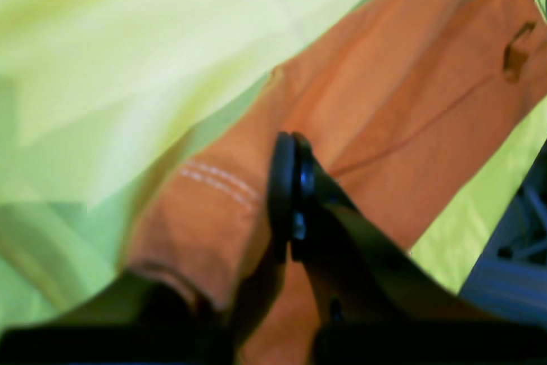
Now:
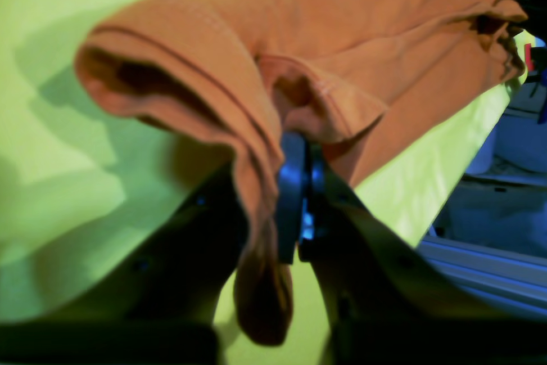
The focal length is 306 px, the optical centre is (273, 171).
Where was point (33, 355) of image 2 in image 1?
on the gripper
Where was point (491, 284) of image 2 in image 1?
[544, 311]
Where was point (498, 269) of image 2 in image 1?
out of view
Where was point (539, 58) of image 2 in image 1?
out of view
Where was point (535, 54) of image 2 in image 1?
out of view
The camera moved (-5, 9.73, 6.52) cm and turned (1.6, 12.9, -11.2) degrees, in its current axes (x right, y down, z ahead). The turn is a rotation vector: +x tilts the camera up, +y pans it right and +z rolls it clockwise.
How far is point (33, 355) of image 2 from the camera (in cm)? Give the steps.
Match in image 1: it moves with the camera, so can't triangulate
Depth by eye ≈ 3.9 cm
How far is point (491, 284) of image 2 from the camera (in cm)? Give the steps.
Match in image 1: (544, 311)
Lens distortion: small
Without the rotation = (544, 311) rotated by (-1.6, -12.9, 11.2) degrees = (416, 339)
Disparity in x = 416 − 491 = -75 px
Pixels from centre = 416 − 273 = 143 px
Depth = (focal length × move right − pixels from centre × move ahead) / disparity = (306 × (-5) − 143 × 6.52) / (-75) = (-1530 − 932.36) / (-75) = -2462.36 / (-75) = 32.8 cm
